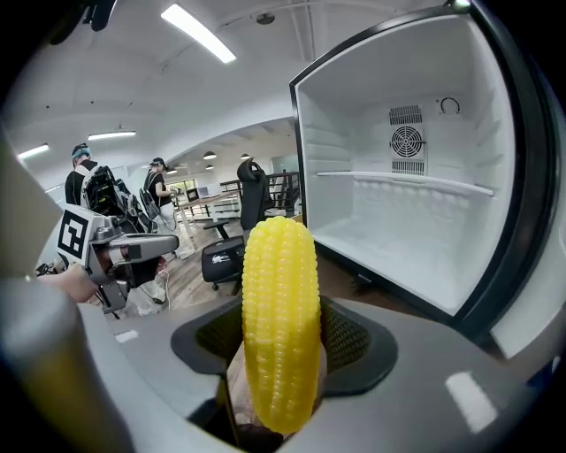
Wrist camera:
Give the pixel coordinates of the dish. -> I can't spot any dish.
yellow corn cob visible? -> Yes.
